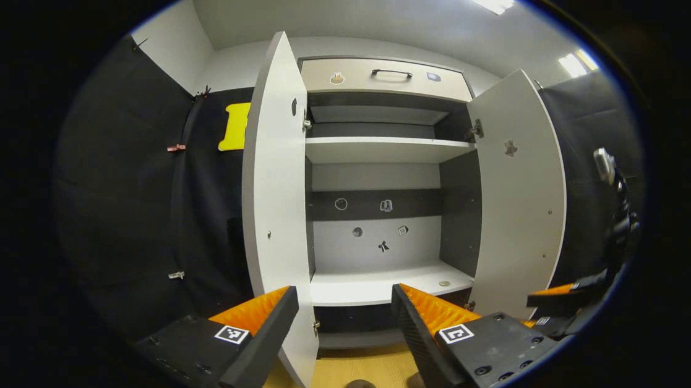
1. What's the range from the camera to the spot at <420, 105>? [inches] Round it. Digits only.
21
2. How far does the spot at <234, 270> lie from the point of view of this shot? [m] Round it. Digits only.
0.80
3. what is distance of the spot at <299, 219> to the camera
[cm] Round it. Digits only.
39
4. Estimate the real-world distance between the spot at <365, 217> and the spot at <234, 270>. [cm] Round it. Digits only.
71
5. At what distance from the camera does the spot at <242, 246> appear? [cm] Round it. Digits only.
84
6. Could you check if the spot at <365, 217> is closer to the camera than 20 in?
no
